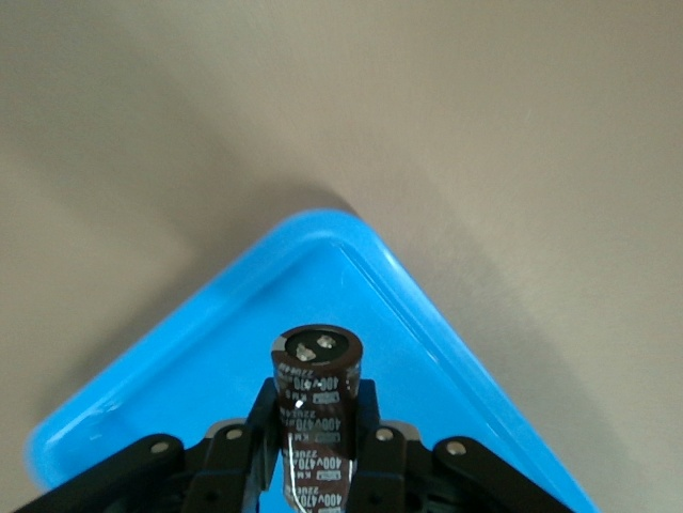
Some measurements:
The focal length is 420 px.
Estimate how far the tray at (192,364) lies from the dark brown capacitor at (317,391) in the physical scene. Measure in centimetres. 17 cm
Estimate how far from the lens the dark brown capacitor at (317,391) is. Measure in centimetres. 12 cm
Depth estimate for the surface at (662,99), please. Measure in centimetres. 23 cm
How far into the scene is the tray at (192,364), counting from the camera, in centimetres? 26 cm
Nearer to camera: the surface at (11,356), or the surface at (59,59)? The surface at (59,59)
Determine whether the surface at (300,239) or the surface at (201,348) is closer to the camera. The surface at (300,239)
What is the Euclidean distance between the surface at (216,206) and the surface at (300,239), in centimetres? 6 cm
